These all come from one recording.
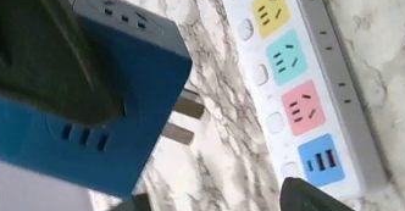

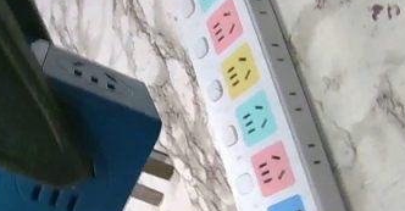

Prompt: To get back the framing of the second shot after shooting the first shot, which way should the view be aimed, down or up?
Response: Up.

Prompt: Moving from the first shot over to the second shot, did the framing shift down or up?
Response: Up.

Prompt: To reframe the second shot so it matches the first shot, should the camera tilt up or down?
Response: Down.

